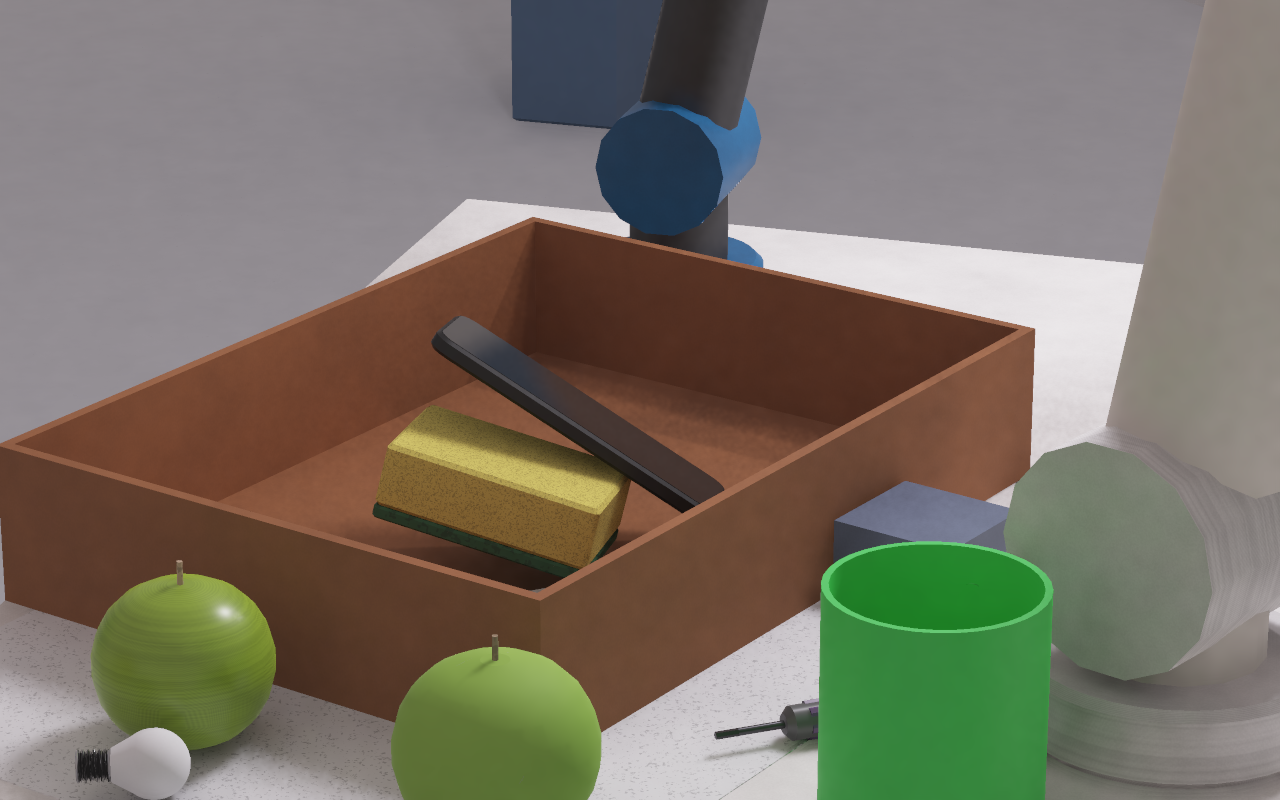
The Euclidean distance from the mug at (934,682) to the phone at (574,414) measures 1.1 feet.
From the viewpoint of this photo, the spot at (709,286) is 6.7 feet away.
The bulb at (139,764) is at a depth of 5.3 feet.
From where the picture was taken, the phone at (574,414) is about 6.0 feet away.
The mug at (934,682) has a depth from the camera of 5.1 feet.
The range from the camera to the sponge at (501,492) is 5.8 feet.
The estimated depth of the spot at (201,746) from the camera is 5.4 feet.
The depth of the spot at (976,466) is 6.3 feet.
